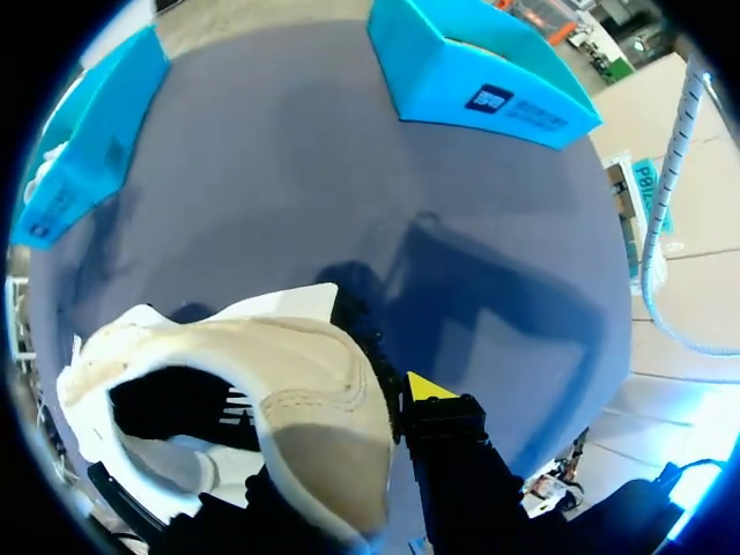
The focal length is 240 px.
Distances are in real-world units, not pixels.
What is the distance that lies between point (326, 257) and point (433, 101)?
22.7cm

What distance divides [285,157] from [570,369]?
550mm

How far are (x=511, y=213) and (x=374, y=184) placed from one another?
20.0 cm

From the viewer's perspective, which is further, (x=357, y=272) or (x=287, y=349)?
(x=357, y=272)

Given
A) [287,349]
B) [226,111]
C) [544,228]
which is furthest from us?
[544,228]

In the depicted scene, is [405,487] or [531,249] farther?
[531,249]

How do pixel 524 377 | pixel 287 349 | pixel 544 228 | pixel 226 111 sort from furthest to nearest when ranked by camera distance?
1. pixel 544 228
2. pixel 524 377
3. pixel 226 111
4. pixel 287 349

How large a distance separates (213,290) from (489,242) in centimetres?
32.8

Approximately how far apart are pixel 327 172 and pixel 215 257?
0.15 meters

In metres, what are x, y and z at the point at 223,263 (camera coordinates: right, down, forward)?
(-0.167, -0.022, 0.210)

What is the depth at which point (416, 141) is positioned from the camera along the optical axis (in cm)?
27.3

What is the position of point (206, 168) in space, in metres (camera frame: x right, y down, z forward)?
(-0.212, -0.137, 0.205)

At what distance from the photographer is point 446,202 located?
10.93 inches

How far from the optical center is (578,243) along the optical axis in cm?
35.3

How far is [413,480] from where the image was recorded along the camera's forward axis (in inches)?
9.65

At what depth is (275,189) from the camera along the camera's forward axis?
227 millimetres

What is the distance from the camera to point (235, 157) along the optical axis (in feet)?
0.70

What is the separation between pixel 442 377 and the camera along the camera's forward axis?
0.26 meters

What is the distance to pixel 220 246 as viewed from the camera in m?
0.21

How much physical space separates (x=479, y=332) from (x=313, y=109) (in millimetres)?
350

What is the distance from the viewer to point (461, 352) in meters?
0.27

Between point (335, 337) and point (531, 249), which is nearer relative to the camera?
point (335, 337)

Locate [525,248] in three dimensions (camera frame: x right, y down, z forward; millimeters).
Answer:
(201, -52, 308)
